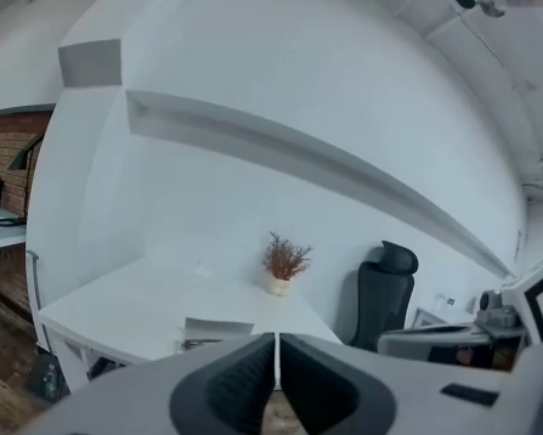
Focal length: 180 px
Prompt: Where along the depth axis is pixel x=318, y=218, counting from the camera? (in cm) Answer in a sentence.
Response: The depth of pixel x=318, y=218 is 92.2 cm.

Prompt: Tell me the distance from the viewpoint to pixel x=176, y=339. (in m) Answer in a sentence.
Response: Pixel x=176, y=339 has a depth from the camera of 0.321 m.

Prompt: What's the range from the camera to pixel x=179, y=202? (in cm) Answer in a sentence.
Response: Relative to the camera, pixel x=179, y=202 sits at a depth of 79.9 cm.

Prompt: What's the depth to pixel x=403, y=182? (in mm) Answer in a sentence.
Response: In this image, the depth of pixel x=403, y=182 is roughly 855 mm.

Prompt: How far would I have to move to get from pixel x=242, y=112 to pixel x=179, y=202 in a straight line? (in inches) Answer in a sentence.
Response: The real-world distance between pixel x=242, y=112 and pixel x=179, y=202 is approximately 18.6 in.

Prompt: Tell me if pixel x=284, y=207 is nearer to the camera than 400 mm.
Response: No

